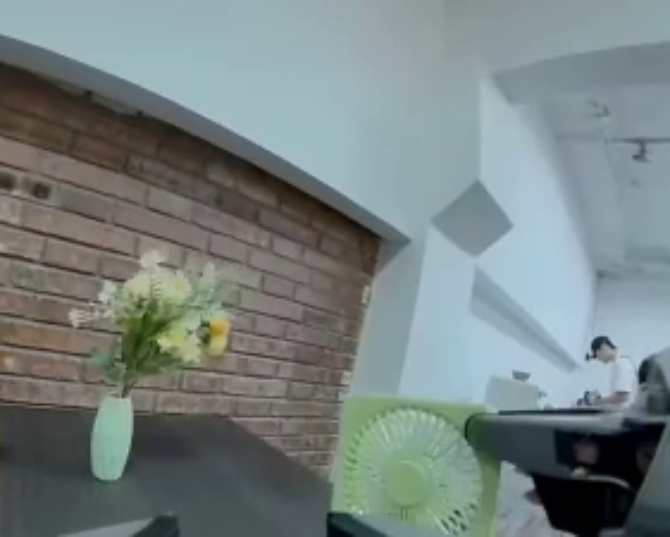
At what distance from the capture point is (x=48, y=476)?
0.34 meters

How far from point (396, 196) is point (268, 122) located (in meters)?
0.54

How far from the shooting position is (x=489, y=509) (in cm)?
21.1

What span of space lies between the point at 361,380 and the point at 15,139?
4.018ft

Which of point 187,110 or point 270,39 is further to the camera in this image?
point 270,39

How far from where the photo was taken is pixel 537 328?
274.9 centimetres

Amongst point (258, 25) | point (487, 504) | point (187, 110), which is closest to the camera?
point (487, 504)

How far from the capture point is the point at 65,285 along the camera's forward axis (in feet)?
2.02

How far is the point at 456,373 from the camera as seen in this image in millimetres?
1444

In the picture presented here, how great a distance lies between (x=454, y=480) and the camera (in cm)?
22.4

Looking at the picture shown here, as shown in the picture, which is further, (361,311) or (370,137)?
(361,311)

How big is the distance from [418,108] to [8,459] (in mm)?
1531

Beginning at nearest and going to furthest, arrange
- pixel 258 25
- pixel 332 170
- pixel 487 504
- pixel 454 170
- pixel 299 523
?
pixel 487 504 → pixel 299 523 → pixel 258 25 → pixel 332 170 → pixel 454 170

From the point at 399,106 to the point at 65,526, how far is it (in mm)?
1396

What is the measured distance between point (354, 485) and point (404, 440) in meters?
0.05

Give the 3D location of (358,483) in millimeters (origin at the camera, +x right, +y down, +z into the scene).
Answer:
(24, 162, 247)

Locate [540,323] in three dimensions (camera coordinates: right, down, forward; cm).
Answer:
(156.2, 36.5, 263.2)

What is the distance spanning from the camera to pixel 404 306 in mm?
1255

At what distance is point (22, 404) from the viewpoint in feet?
1.72

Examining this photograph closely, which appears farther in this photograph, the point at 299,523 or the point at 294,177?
the point at 294,177

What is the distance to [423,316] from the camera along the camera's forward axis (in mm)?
1255

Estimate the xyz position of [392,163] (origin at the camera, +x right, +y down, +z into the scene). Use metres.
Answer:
(0.190, -0.345, 1.213)

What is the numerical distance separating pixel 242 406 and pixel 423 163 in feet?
3.42
